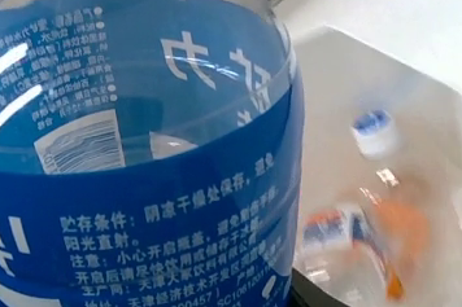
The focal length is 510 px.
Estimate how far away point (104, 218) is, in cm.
7.2
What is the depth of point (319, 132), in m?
0.392
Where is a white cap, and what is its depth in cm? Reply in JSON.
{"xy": [375, 130], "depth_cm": 36.7}
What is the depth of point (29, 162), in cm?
7.0
